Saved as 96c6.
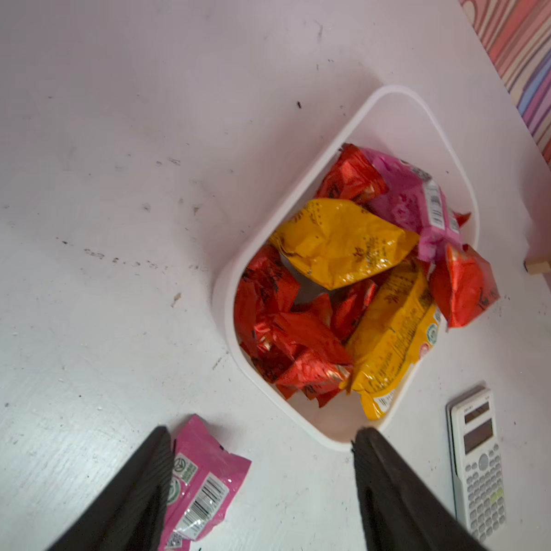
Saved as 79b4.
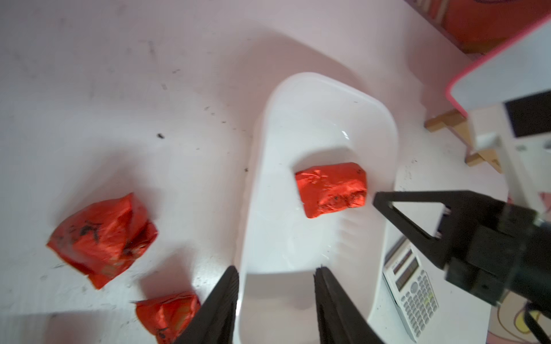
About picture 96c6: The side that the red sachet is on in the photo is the right.
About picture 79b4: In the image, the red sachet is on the left.
